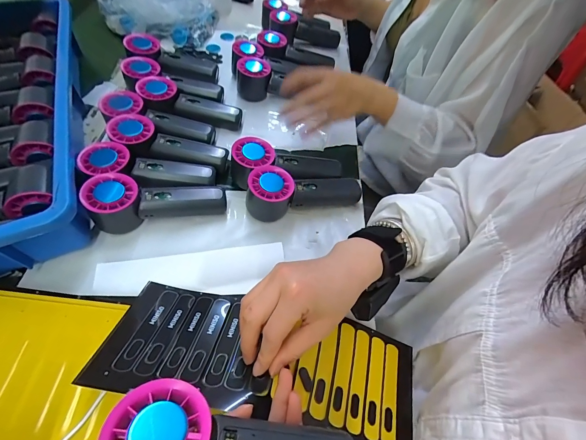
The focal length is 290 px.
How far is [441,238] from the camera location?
0.30 metres

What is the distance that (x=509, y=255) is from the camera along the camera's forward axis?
25.4 centimetres

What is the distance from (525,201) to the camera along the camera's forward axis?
239mm

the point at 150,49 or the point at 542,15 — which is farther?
the point at 150,49

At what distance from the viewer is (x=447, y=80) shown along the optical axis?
46.2cm

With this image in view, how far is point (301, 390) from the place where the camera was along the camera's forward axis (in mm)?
256

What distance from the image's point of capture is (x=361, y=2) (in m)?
0.58

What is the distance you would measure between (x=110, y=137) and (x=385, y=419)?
45.2cm

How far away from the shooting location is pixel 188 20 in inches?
24.07

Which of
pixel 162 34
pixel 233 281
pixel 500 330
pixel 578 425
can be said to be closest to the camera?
pixel 578 425

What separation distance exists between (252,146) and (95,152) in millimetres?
196

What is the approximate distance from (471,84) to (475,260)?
0.30 m

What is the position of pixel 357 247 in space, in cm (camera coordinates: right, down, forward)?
(6.3, 2.7, 29.0)

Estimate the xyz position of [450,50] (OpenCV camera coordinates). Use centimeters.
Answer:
(24.0, -25.7, 44.9)

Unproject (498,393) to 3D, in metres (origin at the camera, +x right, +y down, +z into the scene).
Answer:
(0.142, 0.120, 0.203)

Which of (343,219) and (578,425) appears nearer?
(578,425)

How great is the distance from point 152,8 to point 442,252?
0.70 metres

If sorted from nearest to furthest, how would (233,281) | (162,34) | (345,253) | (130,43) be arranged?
(345,253)
(233,281)
(130,43)
(162,34)

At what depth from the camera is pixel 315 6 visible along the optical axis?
56.8cm

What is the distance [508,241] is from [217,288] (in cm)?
29.3

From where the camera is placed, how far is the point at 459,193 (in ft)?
1.11

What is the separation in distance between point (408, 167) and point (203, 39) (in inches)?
19.37

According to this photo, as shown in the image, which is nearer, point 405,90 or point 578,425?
point 578,425
